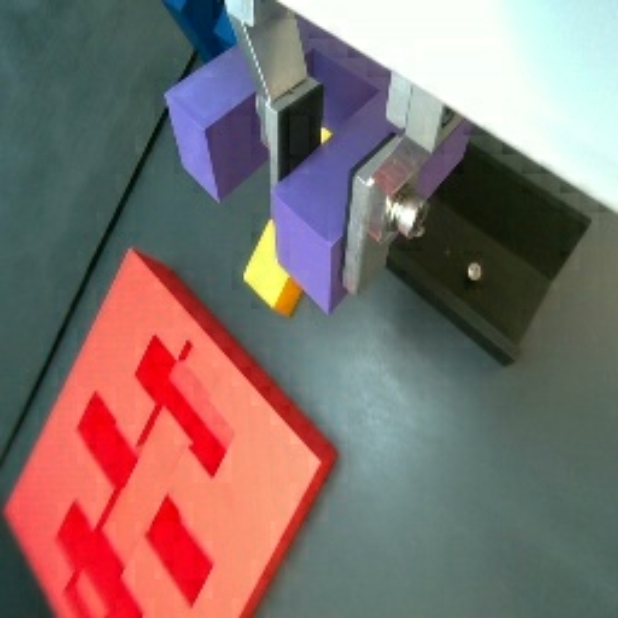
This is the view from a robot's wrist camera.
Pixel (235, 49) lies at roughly 19.5 cm from the camera.
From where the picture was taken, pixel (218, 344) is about 31.1 cm away.
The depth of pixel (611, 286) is 26.6 cm.
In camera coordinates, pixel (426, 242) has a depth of 30.7 cm.
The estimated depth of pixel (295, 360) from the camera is 33.9 cm.
